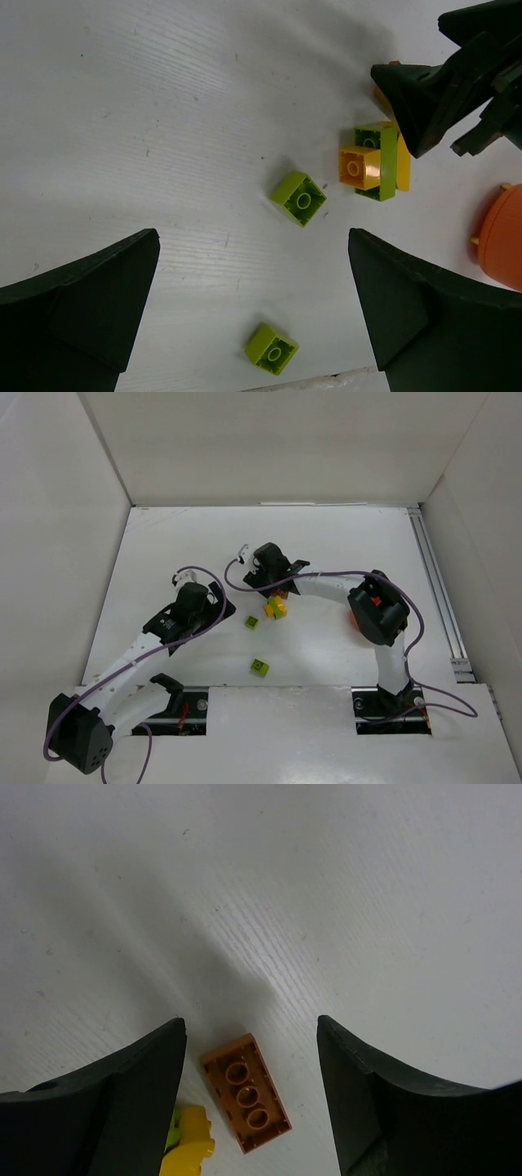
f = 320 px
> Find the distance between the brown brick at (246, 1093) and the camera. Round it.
The camera is separated from the brown brick at (246, 1093) by 18 cm.
